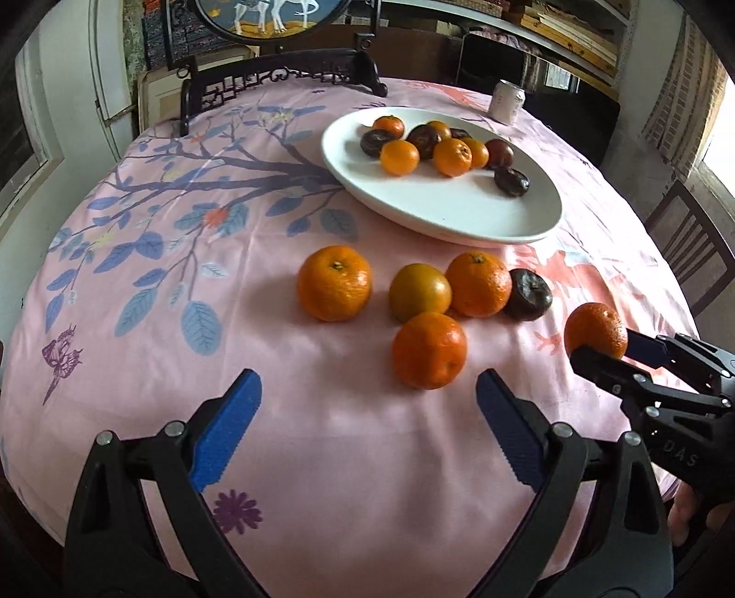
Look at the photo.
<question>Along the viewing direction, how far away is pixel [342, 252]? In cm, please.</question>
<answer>The depth is 16.2 centimetres.</answer>
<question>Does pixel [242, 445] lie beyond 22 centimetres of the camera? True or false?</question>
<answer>false</answer>
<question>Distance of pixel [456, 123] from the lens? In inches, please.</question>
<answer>12.6 inches from the camera.</answer>
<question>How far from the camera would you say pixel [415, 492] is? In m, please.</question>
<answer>Pixel [415, 492] sits about 0.114 metres away.</answer>
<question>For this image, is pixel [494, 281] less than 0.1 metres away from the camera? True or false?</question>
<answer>false</answer>
